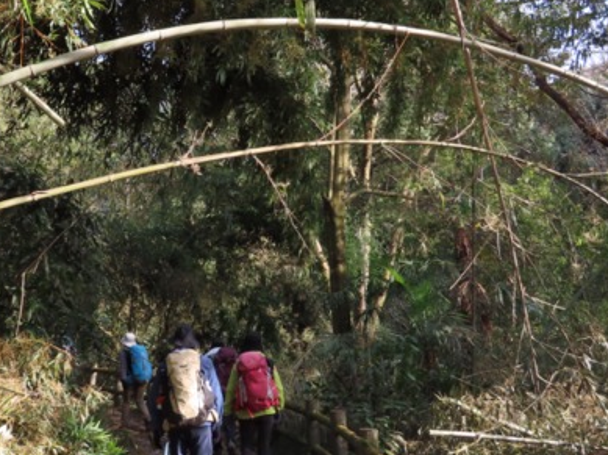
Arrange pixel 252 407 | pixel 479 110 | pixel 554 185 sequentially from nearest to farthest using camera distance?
pixel 479 110, pixel 252 407, pixel 554 185

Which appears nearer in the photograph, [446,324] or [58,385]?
[58,385]

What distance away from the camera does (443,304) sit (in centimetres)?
854

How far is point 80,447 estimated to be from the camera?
5662 millimetres

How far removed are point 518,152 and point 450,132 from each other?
130cm

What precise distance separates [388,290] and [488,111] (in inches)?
135

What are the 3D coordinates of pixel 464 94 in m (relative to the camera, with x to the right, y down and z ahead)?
(1.25, -1.04, 6.79)

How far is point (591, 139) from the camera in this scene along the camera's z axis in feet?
22.4

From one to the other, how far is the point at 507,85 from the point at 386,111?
1569mm

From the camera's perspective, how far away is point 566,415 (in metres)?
5.21

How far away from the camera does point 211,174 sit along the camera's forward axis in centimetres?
1176

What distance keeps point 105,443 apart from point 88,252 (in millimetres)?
2243

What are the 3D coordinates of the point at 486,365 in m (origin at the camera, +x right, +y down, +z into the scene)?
(1.35, 1.01, 6.70)

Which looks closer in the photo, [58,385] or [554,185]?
[58,385]

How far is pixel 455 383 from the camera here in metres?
6.98

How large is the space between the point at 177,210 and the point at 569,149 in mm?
6223

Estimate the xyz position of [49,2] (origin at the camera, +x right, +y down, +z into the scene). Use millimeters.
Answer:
(-1430, -1260, 4711)

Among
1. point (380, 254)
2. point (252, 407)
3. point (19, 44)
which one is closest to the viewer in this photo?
point (19, 44)

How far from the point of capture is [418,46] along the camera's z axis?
6556 millimetres

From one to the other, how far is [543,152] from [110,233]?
227 inches

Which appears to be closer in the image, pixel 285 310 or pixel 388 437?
pixel 388 437

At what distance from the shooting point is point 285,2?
588 cm

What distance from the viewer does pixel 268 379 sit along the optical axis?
6.25 meters
